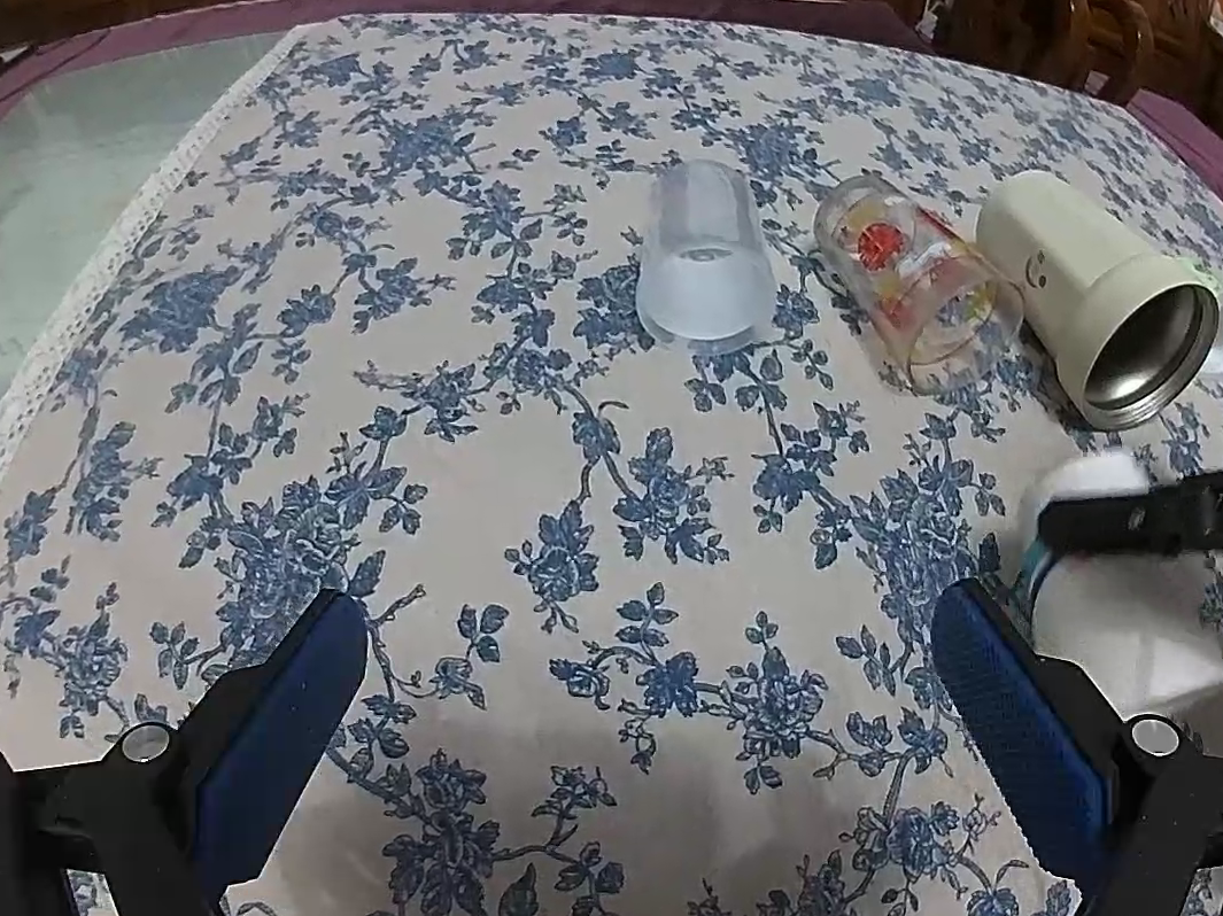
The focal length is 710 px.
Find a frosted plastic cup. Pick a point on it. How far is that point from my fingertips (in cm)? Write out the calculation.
Where the fingertips would meet: at (651, 576), depth ≈ 13.1 cm
Frosted plastic cup: at (706, 278), depth ≈ 30.0 cm
Ahead = object depth - fingertip depth = 30.0 - 13.1 = 16.9 cm
Right of the fingertips ≈ 2.4 cm
Down from the fingertips ≈ -8.4 cm
Total distance = √(ahead² + right² + down²) = √(16.9² + 2.4² + (-8.4)²) = 19.0 cm
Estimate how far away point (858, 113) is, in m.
0.53
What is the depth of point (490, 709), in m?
0.20
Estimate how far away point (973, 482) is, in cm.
27.9
